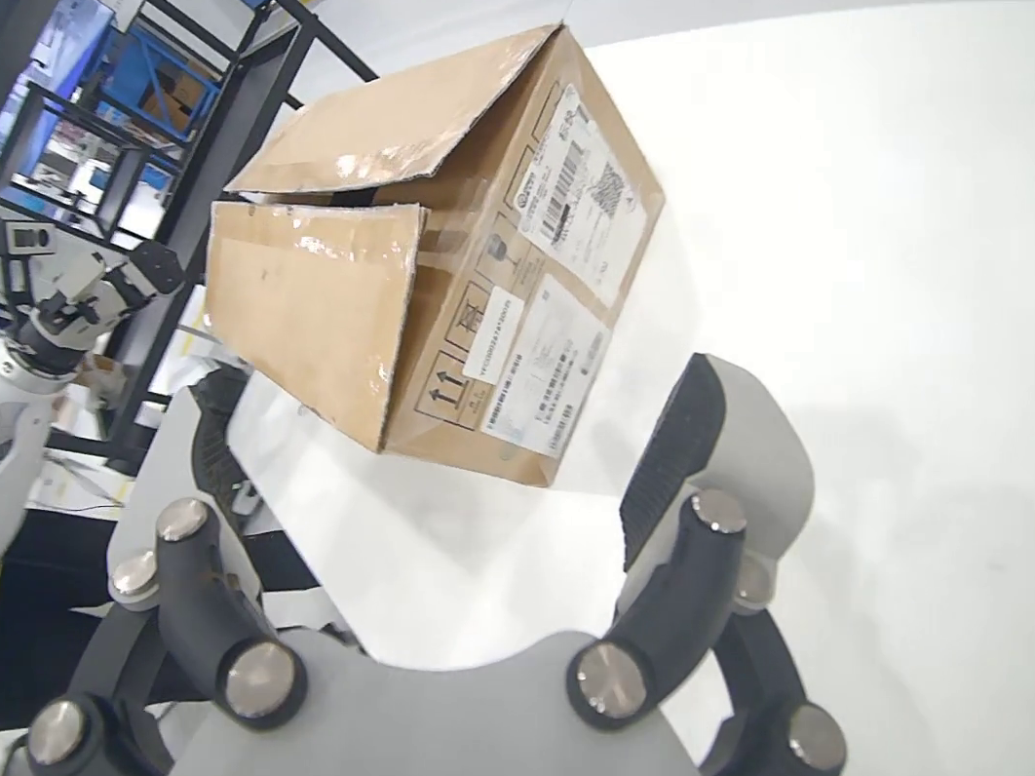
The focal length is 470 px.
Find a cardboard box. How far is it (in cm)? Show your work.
Position in the image: (444, 322)
Edges: (347, 434), (504, 39)
Apparent size = √((504 − 347)² + (434 − 39)²) = 425 px
Real size ≈ 23.2 cm
Depth = focal length × real size ÷ apparent size = 470 × 23.2 ÷ 425 = 25.7 cm
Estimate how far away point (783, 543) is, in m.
0.074
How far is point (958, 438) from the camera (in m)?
0.208
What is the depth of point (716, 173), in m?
0.327
